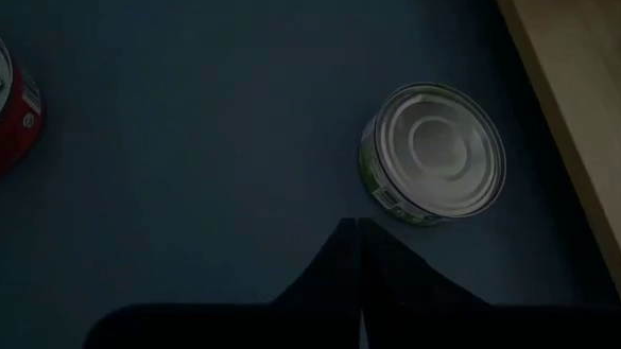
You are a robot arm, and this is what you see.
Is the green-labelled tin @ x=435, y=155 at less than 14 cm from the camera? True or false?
false

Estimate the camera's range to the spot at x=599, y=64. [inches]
Close to 9.5 in.

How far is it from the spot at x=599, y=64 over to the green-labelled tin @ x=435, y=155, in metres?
Just about 0.159 m.

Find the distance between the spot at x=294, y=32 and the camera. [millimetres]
I'd say 241 mm.

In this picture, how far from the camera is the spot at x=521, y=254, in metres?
Roughly 0.224 m from the viewpoint.

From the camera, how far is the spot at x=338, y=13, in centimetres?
Looks like 25.7 cm.

